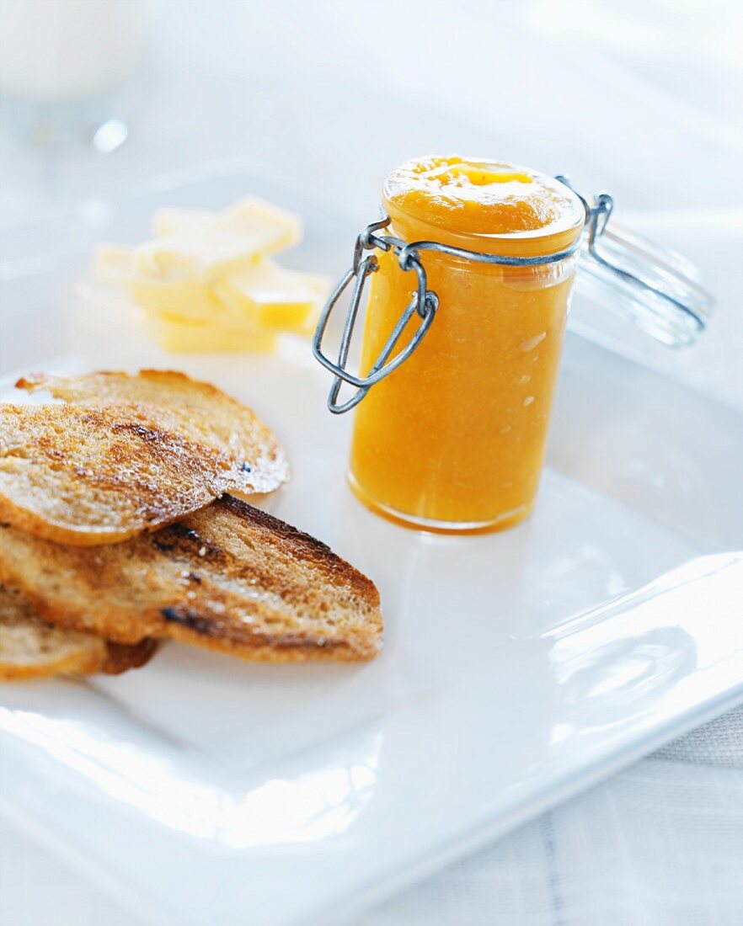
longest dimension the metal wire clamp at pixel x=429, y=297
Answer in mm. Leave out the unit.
85

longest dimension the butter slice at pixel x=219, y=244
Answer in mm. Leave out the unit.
51

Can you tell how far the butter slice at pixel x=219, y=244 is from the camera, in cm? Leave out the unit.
50.6

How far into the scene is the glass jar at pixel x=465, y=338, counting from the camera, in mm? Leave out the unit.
402

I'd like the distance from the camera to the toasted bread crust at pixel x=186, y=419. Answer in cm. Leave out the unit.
44.2

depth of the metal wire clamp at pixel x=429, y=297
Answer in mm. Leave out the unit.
396

